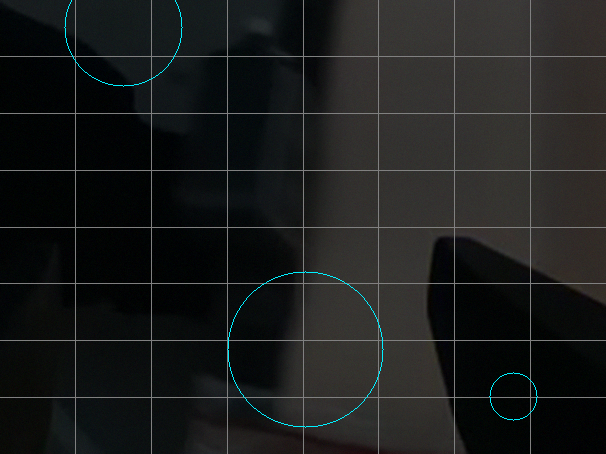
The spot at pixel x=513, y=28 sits 28.8 centimeters from the camera.
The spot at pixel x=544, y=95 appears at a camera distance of 27.9 centimeters.
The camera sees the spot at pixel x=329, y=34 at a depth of 29.6 centimeters.
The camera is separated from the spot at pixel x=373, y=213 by 27.5 centimeters.
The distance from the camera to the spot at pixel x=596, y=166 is 27.0 centimeters.
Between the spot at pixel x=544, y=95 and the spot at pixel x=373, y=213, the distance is 6.3 centimeters.
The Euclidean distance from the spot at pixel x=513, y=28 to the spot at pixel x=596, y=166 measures 5.1 centimeters.
